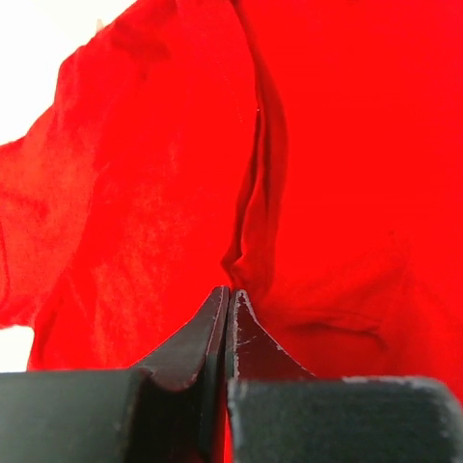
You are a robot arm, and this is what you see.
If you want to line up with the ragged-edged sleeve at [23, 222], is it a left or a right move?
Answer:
left
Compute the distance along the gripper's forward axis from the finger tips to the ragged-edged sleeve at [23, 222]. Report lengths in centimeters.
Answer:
12.2 centimeters
